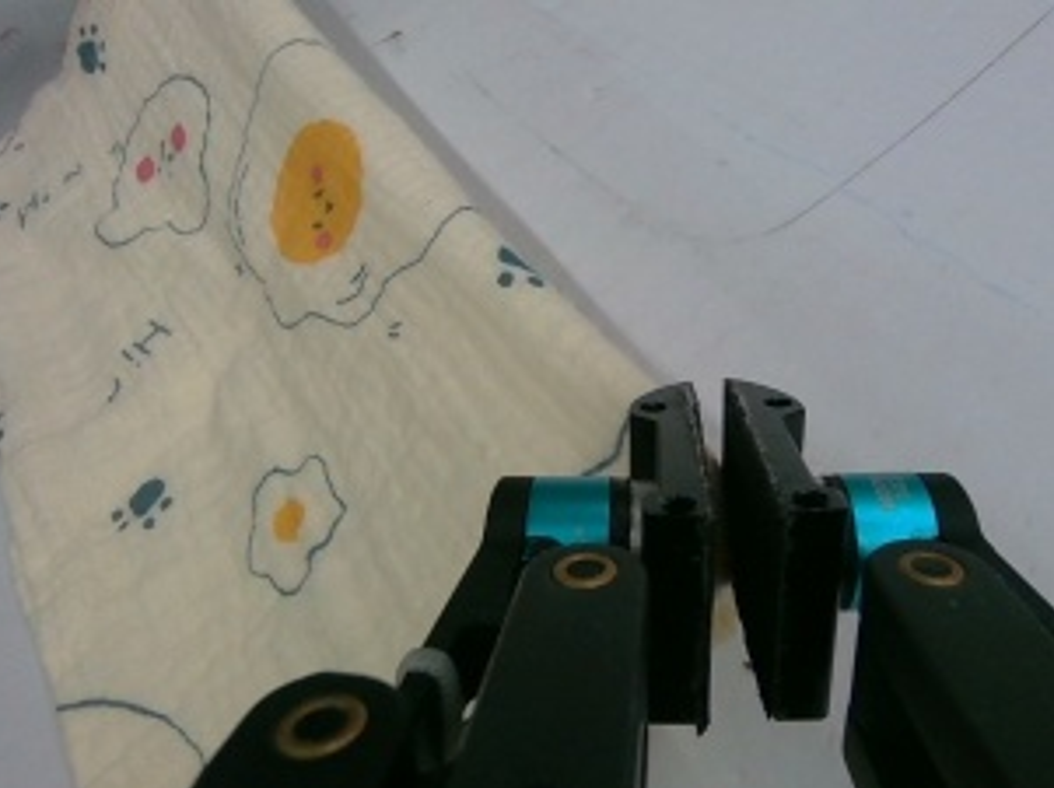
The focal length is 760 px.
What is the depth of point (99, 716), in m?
0.16
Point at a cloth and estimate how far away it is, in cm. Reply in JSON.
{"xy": [281, 358], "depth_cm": 19.5}
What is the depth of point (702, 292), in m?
0.18
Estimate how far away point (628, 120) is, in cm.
21.3
